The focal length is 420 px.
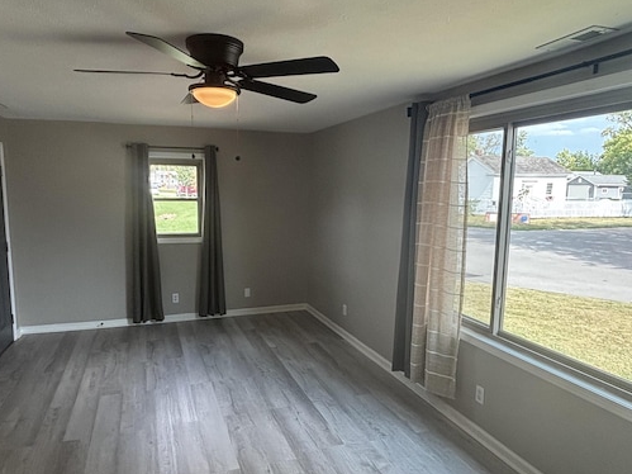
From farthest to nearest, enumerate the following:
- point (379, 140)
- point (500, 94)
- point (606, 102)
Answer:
point (379, 140) > point (500, 94) > point (606, 102)

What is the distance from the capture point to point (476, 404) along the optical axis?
9.55ft

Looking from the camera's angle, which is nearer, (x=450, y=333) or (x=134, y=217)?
(x=450, y=333)

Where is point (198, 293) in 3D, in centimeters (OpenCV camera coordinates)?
(-151, 72, 525)

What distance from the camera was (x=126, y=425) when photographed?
9.41 feet

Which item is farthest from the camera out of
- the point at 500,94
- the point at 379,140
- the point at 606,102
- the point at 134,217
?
the point at 134,217

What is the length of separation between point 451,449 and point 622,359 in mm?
1152

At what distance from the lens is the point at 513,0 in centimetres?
168

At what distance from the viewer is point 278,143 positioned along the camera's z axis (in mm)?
5451

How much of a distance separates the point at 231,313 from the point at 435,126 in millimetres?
3570

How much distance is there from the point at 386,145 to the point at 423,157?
731 mm

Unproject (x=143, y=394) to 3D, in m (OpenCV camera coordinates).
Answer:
(-1.42, 1.30, 3.31)

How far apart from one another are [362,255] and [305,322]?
1.40 meters

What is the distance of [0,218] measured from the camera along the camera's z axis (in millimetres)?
4138

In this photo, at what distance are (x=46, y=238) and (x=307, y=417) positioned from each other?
356 cm

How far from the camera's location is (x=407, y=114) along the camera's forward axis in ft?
11.5

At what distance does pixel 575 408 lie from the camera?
2284mm

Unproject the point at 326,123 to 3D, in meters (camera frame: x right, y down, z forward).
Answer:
(0.10, -1.28, 4.78)

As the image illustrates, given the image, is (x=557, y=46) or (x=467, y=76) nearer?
(x=557, y=46)

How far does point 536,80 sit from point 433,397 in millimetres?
2316

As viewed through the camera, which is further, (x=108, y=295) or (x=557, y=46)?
(x=108, y=295)

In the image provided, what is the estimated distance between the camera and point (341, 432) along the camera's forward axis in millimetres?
2897

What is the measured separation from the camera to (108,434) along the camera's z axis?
2.76 metres
